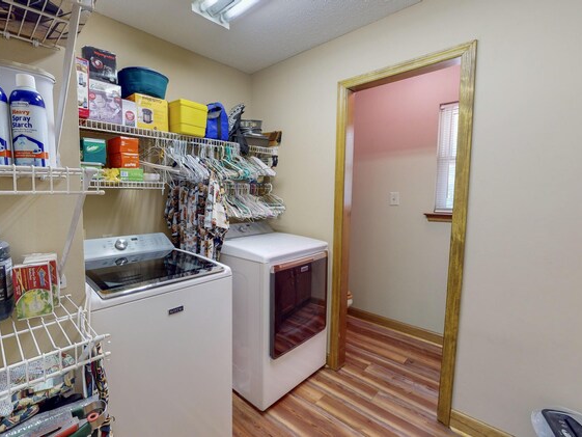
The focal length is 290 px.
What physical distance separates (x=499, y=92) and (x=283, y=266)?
1.49 m

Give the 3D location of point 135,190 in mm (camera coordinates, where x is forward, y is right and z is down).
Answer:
(1958, -1089, -196)

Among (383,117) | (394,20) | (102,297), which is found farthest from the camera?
(383,117)

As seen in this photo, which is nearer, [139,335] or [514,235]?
[139,335]

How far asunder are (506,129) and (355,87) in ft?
3.19

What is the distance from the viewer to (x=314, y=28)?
1976 mm

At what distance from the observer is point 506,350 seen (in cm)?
157

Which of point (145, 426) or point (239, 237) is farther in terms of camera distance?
point (239, 237)

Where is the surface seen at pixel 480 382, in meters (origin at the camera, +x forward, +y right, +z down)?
(1.65, 1.05, 0.91)

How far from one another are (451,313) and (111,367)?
1.75 meters

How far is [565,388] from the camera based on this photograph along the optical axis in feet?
4.65

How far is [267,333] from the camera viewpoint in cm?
180

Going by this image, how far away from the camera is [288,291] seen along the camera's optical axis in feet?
6.37

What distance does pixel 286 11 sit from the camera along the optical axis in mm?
1771

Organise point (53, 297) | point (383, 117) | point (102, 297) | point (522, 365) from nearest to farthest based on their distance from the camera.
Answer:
point (53, 297) < point (102, 297) < point (522, 365) < point (383, 117)

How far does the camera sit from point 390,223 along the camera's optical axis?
2.91 m

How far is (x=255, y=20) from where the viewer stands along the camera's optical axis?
185cm

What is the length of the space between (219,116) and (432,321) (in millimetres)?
2535

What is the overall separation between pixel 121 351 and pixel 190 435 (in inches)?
23.6

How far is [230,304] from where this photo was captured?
4.94ft

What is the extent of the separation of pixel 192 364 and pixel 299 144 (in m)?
1.77

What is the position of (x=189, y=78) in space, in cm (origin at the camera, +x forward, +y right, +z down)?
(224, -81, -111)

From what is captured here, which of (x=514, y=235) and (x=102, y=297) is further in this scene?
(x=514, y=235)
